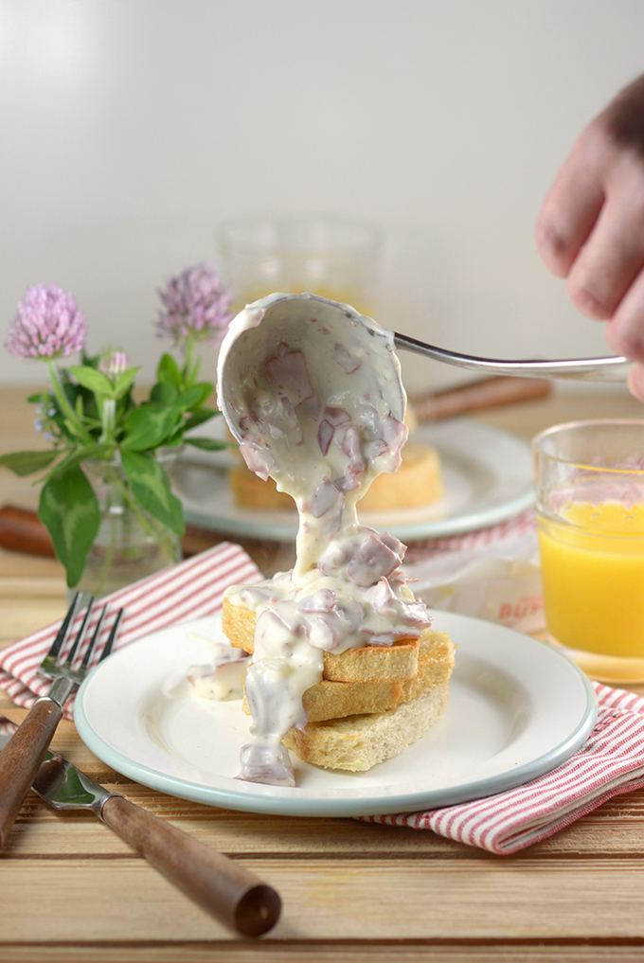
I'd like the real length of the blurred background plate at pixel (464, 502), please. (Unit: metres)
0.199 m
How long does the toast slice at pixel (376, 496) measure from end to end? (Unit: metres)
0.117 m
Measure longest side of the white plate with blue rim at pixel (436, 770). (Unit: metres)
0.203 m
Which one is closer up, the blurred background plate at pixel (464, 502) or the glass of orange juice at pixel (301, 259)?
The blurred background plate
